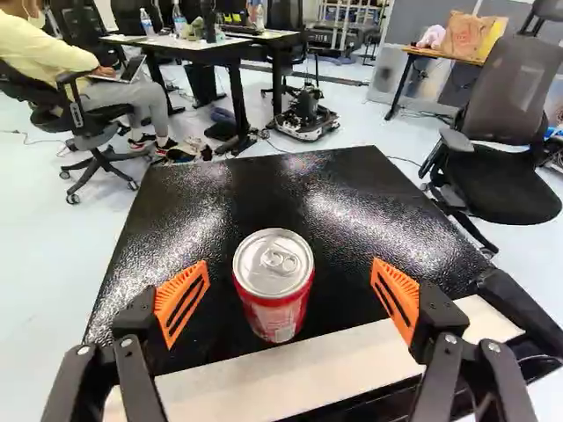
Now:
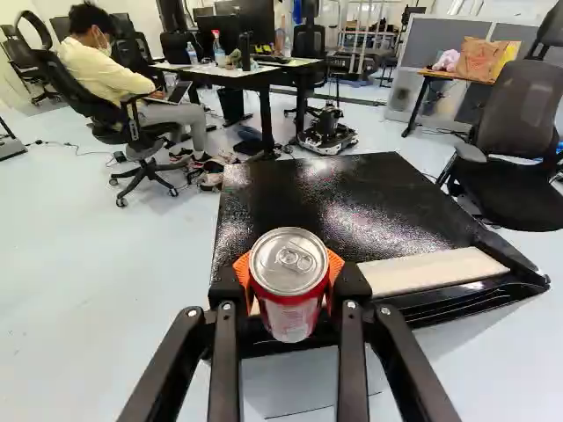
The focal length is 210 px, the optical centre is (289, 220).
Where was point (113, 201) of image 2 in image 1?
[64, 198]
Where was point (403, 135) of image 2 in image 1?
[386, 118]
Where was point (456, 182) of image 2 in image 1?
[440, 171]
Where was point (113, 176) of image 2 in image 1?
[63, 168]
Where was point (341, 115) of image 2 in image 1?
[321, 96]
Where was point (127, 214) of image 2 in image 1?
[80, 212]
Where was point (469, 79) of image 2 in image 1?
[454, 58]
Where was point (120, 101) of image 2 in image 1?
[56, 81]
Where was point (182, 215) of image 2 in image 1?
hidden
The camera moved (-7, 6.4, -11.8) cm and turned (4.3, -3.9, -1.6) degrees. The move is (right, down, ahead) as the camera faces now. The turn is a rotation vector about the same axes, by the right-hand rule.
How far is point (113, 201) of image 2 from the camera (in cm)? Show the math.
Same point in image 1: (64, 198)
Lens distortion: too large to triangulate
Depth by eye ≈ 172.5 cm
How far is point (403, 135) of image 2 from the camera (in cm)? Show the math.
Same point in image 1: (386, 118)
Lens distortion: small
With the camera's turn undone = (386, 118) rotated by (-4.3, 3.9, 1.6) degrees = (403, 137)
Shift in y = 137 - 135 = 2 px, too small to triangulate
Depth by eye ≈ 273.8 cm
